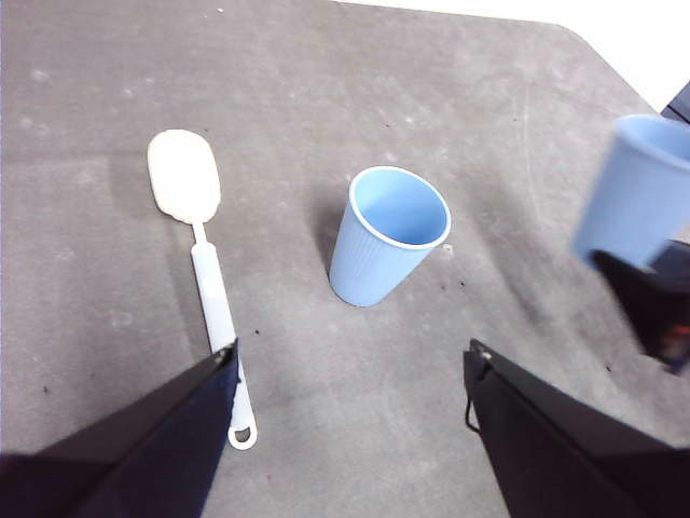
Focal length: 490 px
(1) Please check if the cup at (396, 218)'s width goes beyond 5 inches. Return a boolean.
Solution: False
(2) I'd like the real length of the cup at (396, 218), please. Round it.
Solution: My estimate is 5 inches.
